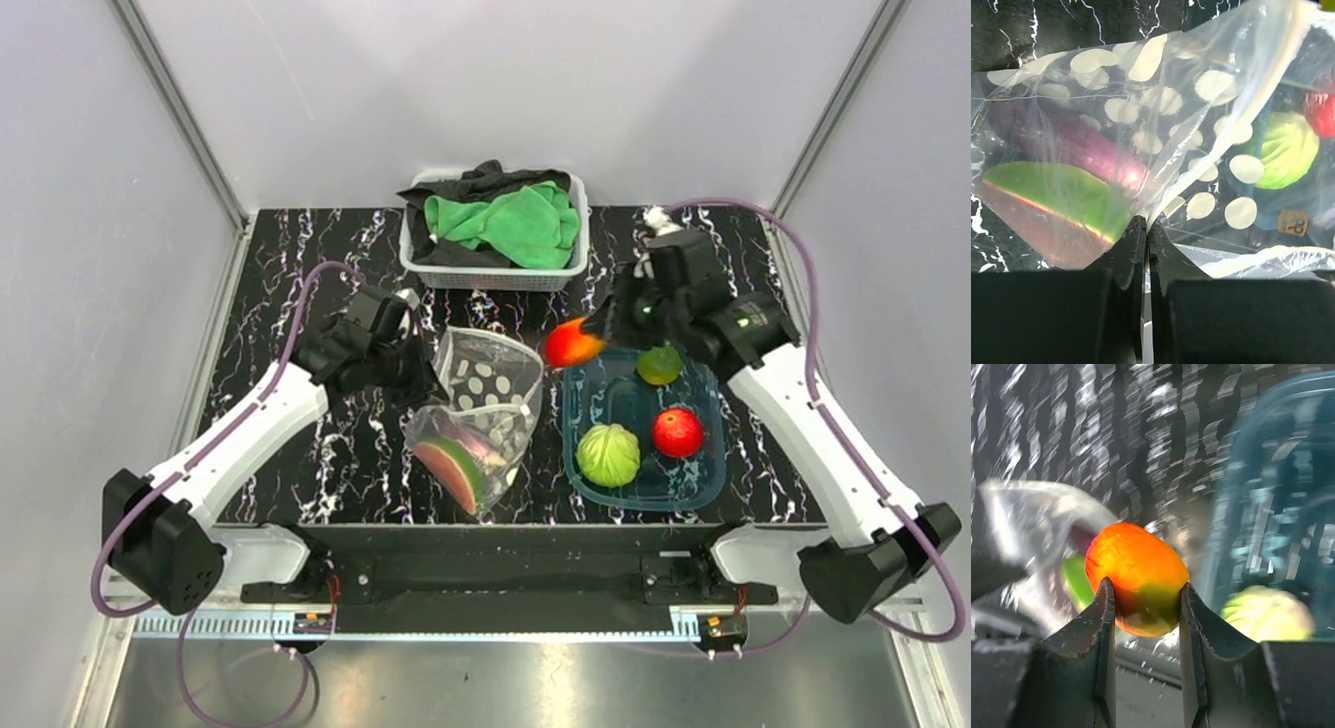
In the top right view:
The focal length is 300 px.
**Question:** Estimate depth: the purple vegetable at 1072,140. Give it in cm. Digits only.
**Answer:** 16.9

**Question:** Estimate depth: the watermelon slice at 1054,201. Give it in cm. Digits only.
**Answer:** 16.5

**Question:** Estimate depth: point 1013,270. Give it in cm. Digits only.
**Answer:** 29.8

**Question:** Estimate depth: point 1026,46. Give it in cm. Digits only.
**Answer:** 22.6

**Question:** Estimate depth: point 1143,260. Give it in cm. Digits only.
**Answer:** 9.7

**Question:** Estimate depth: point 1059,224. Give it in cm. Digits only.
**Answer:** 16.5

